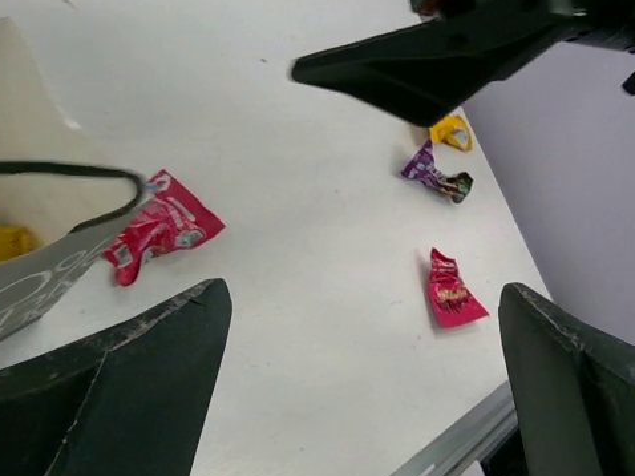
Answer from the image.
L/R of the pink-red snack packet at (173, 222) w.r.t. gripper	left
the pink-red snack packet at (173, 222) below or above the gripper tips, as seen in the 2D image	above
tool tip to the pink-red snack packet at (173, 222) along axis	206mm
